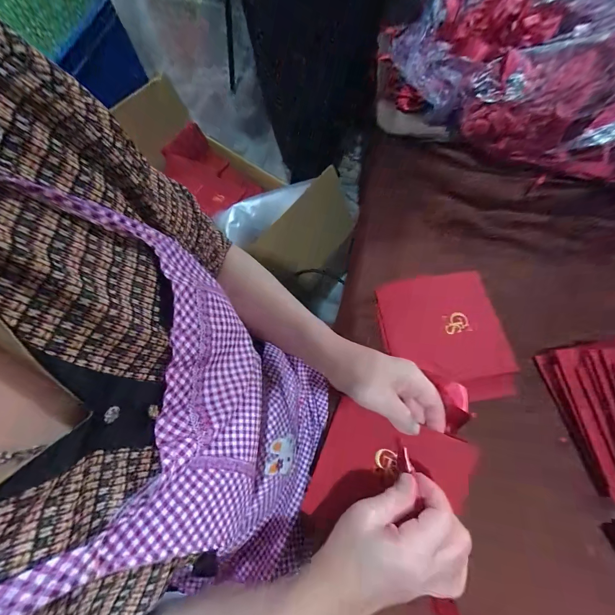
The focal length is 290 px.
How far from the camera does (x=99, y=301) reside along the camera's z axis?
0.516ft

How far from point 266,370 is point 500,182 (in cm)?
46.6

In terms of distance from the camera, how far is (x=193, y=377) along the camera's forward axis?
0.213 m

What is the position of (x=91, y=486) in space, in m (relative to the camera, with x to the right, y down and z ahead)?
(-0.118, 0.098, 0.160)

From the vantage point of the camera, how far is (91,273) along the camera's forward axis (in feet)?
0.539

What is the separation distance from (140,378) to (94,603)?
12.4 centimetres

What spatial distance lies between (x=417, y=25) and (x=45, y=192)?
2.006 ft

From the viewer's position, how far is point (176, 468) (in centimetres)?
17.1

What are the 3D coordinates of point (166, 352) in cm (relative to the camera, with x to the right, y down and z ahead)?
(-9.4, 3.0, 19.5)

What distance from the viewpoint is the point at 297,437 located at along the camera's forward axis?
366 mm

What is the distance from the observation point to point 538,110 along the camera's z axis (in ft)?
1.294

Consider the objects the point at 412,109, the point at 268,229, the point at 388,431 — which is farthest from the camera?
the point at 268,229

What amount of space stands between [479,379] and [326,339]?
198 mm

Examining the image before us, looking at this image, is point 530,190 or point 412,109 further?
point 412,109

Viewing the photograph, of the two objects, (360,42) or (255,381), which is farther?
(360,42)

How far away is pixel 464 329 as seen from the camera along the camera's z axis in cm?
36.5

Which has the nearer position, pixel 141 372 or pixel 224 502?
pixel 141 372

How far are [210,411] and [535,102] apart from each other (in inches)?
21.54

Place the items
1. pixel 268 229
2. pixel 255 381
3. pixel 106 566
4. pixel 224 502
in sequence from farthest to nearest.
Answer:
pixel 268 229
pixel 255 381
pixel 224 502
pixel 106 566

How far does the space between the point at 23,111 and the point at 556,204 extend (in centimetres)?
62.0

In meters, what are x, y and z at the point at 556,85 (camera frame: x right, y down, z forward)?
(0.327, -0.291, 0.382)

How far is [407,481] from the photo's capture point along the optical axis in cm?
25.3

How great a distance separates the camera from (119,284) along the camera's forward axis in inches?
6.96
